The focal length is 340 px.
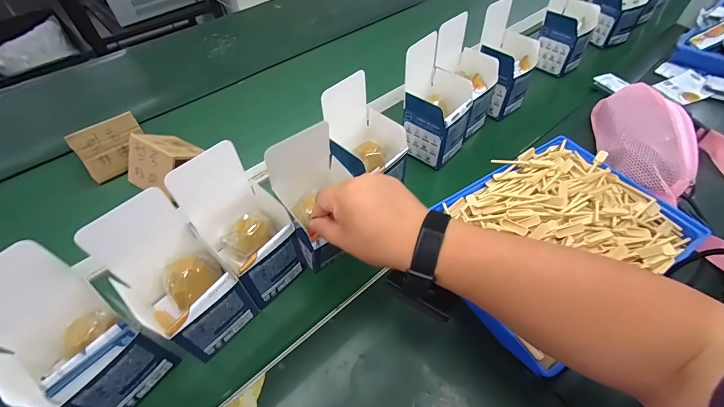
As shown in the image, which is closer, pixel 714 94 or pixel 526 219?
pixel 526 219

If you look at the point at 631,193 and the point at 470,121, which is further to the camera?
the point at 470,121

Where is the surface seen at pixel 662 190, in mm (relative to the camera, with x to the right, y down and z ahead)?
(419, -18, 471)

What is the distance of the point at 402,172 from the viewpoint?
498 millimetres

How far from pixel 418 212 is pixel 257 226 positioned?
196 mm

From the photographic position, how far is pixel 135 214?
32.8 centimetres

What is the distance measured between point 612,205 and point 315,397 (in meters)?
0.454

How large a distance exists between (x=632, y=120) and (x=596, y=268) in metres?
0.443

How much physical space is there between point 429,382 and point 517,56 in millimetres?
587

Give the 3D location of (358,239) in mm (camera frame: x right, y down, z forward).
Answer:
(-3, 34, 318)

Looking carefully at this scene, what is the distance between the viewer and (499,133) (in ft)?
2.237

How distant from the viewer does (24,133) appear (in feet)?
2.184

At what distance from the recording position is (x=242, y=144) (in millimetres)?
773

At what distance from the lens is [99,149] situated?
560 mm

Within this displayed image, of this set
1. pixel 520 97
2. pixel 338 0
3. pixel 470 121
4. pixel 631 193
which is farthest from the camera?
pixel 338 0

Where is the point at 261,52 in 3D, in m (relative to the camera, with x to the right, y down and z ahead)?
(-0.253, -0.379, 0.849)

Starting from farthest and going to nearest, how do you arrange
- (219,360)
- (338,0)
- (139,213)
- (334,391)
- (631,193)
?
(338,0), (631,193), (219,360), (334,391), (139,213)

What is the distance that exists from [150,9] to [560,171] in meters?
2.110

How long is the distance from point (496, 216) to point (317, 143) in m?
0.262

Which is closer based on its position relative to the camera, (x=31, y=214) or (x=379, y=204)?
(x=379, y=204)

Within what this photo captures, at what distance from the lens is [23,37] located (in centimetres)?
192.7

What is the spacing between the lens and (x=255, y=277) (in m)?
0.388

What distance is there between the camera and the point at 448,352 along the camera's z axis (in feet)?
1.279
